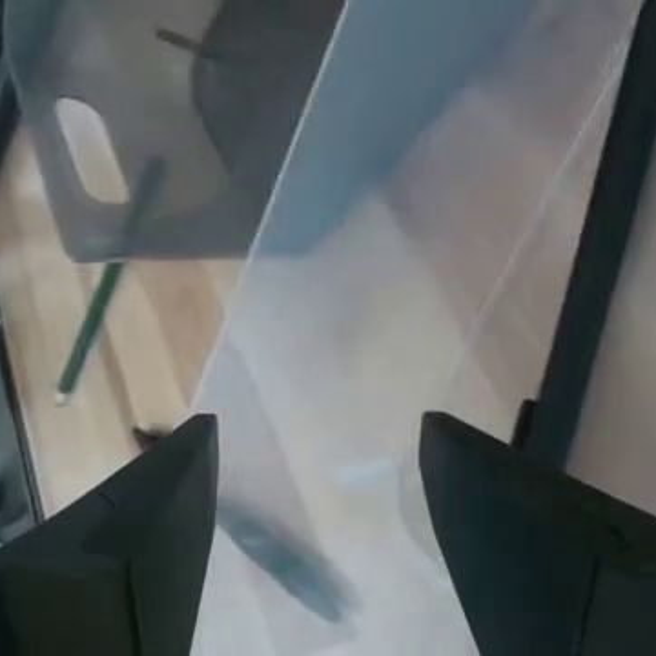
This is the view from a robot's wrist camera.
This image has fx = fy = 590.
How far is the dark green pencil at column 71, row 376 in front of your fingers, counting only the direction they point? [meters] 0.231 m
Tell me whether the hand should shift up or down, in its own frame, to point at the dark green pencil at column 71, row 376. down
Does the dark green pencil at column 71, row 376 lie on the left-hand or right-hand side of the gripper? left
